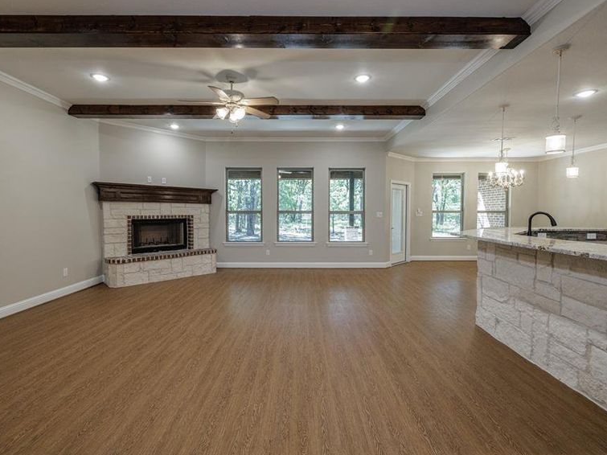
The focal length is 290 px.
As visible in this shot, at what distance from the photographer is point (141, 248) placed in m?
5.63

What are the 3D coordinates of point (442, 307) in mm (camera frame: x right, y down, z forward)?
(1914, 1099, 3995)

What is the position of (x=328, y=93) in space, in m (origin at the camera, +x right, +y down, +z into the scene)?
(0.34, -1.83, 3.96)

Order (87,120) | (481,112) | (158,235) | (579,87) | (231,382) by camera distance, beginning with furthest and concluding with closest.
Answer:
(158,235), (87,120), (481,112), (579,87), (231,382)

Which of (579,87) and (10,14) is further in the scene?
(579,87)

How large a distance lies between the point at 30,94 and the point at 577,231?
7560 millimetres

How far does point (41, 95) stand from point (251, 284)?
4.11 metres

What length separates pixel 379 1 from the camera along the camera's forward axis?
7.34 feet

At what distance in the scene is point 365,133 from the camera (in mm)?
6071

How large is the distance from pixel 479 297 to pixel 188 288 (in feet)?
14.0

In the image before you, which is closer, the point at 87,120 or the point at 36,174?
the point at 36,174

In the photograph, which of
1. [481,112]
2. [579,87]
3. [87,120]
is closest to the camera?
[579,87]

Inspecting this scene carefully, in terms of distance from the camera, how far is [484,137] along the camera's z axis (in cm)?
531

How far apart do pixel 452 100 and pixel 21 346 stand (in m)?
5.43

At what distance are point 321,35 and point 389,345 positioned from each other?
9.52 feet

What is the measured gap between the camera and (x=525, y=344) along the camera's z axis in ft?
8.70

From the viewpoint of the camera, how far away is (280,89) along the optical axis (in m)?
3.85

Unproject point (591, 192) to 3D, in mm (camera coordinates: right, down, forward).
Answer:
(6139, -748, 6169)

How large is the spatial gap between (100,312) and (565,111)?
22.2ft

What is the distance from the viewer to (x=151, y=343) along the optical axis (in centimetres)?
290

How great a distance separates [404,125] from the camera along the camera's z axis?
5.24m

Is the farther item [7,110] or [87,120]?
[87,120]

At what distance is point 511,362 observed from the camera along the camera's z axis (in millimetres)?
2591
